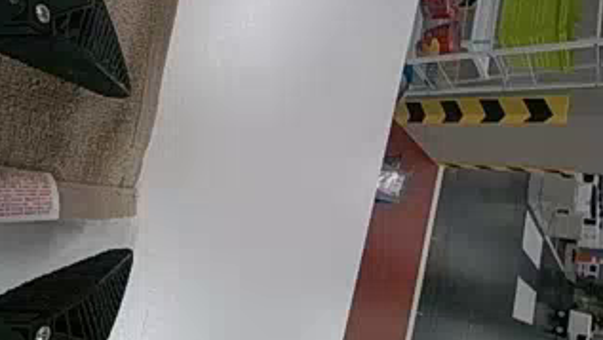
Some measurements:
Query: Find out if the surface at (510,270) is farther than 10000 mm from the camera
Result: no
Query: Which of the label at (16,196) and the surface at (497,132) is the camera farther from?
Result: That's the surface at (497,132).
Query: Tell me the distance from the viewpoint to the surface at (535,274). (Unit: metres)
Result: About 6.94 m from the camera.
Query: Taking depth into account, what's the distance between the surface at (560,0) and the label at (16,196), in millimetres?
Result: Around 1515 mm, point to point.
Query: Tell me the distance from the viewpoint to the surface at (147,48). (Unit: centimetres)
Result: Maybe 21 cm.
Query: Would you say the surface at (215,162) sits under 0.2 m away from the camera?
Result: no
